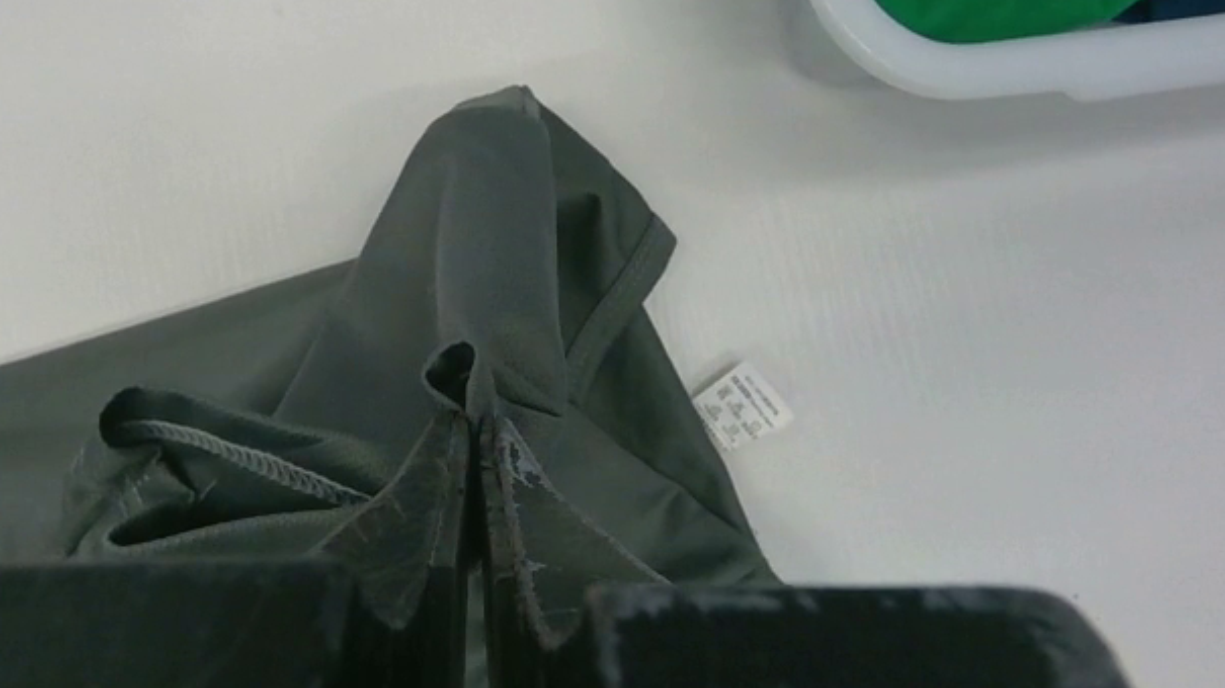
Query: Let's figure out how wide the white care label at pixel <744, 405> is.
Result: Approximately 1.1 inches
Query: i need the depth for the white care label at pixel <744, 405>
Result: Approximately 12.1 inches
